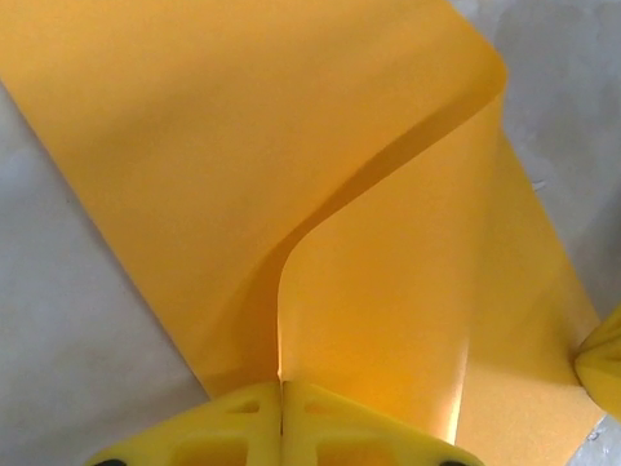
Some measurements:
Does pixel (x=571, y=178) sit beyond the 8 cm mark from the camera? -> Yep
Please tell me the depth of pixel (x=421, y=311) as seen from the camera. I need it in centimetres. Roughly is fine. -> 12 cm
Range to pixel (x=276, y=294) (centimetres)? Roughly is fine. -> 10 cm
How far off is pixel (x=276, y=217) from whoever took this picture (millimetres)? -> 105 mm
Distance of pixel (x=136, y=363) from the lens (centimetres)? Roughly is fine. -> 9 cm
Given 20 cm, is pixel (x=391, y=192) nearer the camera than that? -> Yep
